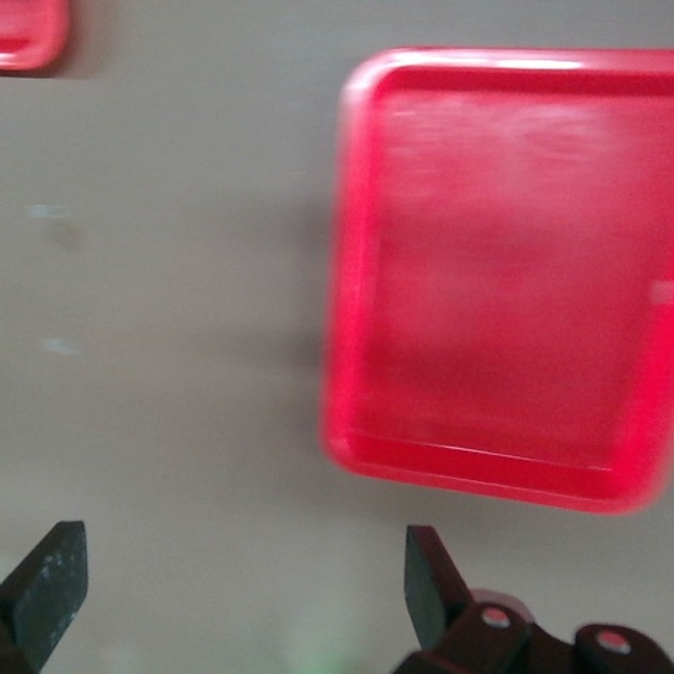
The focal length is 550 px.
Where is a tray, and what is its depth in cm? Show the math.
Location: (514, 273)
Edge pixels: (516, 499), (545, 51)
Size in the image = sqrt((545 - 516)^2 + (499 - 51)^2) = 449 px
Real size: about 33.6 cm
Distance from the camera = focal length * real size / size in the image = 550 * 33.6 / 449 = 41.2 cm
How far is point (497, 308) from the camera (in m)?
0.43
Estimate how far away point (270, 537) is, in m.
0.56
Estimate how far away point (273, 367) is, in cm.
49.1
